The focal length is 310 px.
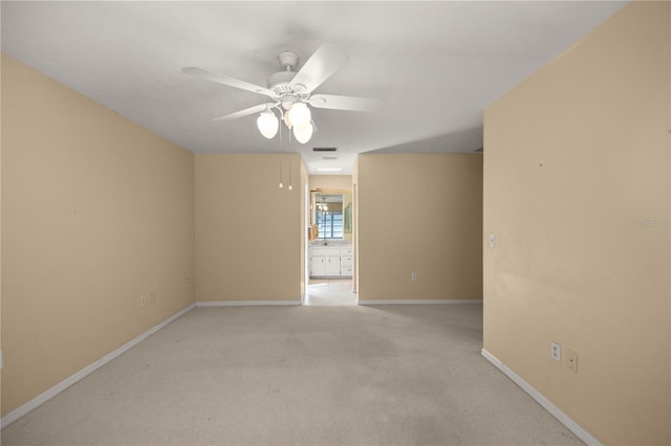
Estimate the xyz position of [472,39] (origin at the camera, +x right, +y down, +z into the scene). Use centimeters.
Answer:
(81, -109, 186)

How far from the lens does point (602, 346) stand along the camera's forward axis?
69.4 inches

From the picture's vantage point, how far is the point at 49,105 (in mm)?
2342

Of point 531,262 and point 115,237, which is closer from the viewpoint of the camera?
point 531,262

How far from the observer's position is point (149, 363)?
9.48 ft

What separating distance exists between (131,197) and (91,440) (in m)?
2.24

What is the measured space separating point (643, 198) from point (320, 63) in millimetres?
1693

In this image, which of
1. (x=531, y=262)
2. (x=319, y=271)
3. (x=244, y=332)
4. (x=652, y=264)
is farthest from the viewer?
(x=319, y=271)

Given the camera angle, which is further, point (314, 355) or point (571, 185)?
point (314, 355)

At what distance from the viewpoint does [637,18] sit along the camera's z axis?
1557 millimetres

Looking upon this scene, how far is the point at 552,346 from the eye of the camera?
2146mm

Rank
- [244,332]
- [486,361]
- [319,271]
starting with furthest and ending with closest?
[319,271] > [244,332] > [486,361]

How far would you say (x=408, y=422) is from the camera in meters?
2.04

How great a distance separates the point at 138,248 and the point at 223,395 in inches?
78.2

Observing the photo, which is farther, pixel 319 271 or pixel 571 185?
pixel 319 271

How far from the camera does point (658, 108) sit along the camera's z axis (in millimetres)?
1472

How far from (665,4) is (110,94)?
11.8ft

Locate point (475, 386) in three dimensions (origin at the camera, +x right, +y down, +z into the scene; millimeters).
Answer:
(1105, 1296, 2486)

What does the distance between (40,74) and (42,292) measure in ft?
5.14

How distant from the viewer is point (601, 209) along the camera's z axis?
1758 millimetres

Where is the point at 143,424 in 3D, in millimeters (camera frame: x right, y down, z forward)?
(-1239, 1299, 2027)

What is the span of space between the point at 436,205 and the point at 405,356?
2.69m

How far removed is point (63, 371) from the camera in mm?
2457
